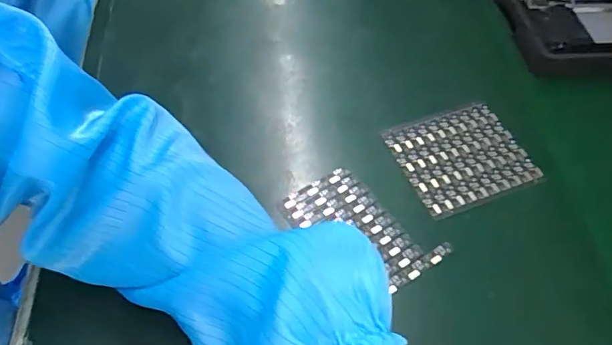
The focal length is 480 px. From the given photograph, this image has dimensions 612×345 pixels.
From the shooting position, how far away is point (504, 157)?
377 millimetres

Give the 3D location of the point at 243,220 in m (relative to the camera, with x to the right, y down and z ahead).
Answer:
(-0.034, 0.026, 0.261)

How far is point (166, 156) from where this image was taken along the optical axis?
10.77 inches

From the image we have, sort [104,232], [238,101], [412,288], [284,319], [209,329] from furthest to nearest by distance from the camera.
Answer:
[238,101] > [412,288] > [104,232] > [209,329] > [284,319]

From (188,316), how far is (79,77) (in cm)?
15.1

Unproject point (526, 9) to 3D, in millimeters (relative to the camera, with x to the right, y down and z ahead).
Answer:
(210, -155, 459)

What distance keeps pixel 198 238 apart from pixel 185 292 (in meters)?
0.028

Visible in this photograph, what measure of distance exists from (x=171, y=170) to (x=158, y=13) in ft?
1.016

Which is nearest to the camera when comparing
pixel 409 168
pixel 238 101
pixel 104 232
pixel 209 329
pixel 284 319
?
pixel 284 319

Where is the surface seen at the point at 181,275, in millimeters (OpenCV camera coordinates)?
(-63, 52, 243)

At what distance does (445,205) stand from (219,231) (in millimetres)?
178

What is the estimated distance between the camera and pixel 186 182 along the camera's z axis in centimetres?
26.7

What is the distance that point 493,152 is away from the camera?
380mm

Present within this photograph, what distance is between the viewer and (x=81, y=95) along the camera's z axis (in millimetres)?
282

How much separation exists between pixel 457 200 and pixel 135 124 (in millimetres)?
229

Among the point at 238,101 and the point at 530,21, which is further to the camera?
the point at 530,21

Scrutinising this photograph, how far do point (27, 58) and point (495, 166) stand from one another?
0.326m

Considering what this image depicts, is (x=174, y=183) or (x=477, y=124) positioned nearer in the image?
(x=174, y=183)

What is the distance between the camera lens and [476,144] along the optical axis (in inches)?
15.09

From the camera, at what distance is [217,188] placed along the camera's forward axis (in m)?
0.271

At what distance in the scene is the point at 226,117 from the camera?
1.340 ft

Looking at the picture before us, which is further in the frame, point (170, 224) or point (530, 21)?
point (530, 21)

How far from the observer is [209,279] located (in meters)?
0.236
